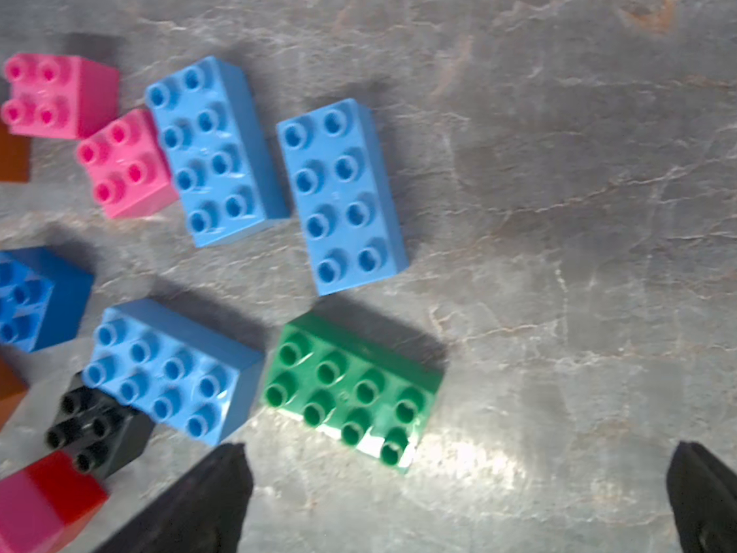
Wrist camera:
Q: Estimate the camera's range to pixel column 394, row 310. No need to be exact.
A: ~19 cm.
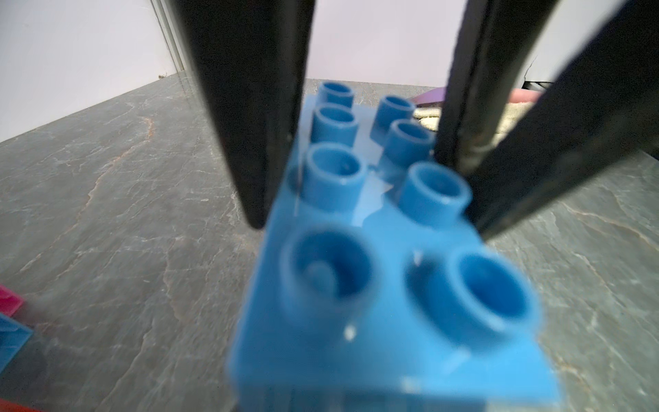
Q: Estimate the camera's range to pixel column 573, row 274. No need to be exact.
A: ~14 cm.
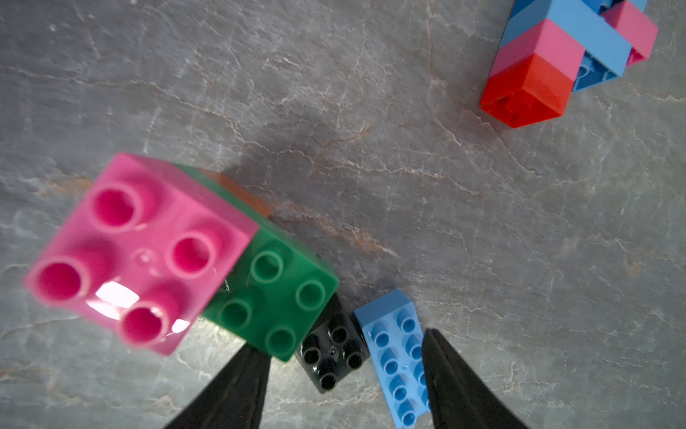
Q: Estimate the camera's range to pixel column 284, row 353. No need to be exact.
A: ~8 cm.
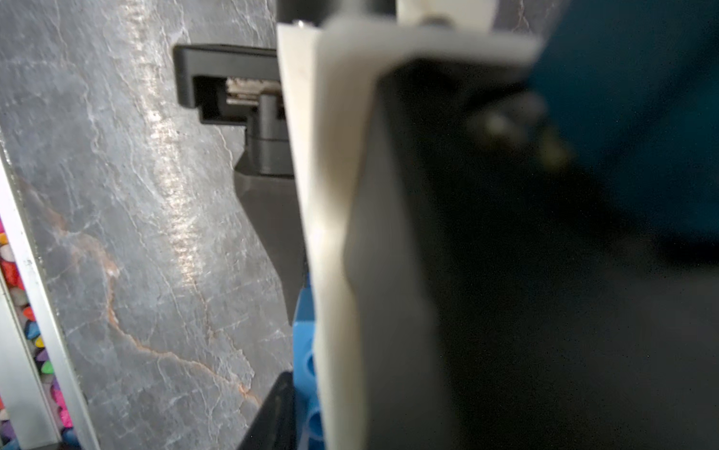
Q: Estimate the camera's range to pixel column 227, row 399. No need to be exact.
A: ~20 cm.
